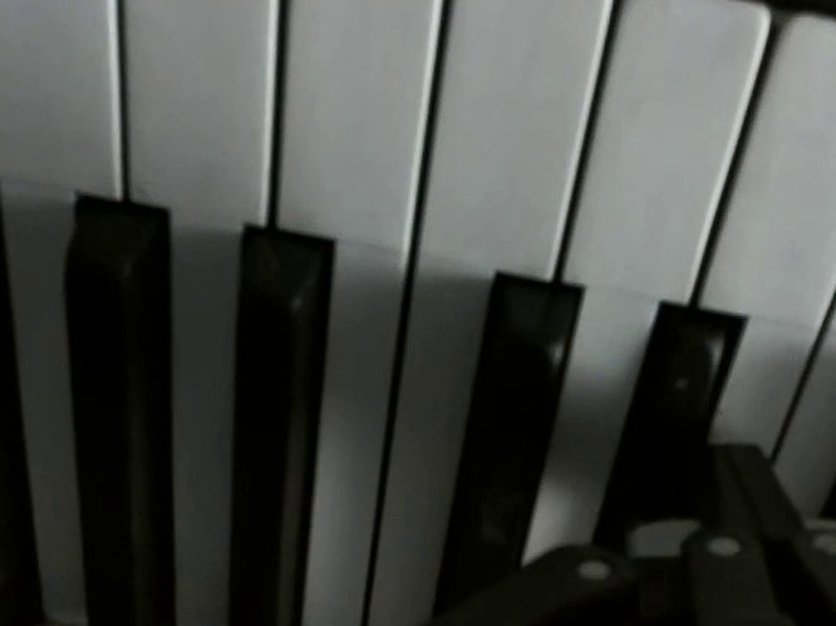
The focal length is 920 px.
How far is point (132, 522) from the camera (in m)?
0.17
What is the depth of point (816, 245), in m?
0.15
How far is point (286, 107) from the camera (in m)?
0.14
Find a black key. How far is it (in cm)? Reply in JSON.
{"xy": [675, 388], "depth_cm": 15.5}
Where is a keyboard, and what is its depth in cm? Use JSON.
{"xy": [525, 114], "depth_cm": 13.9}
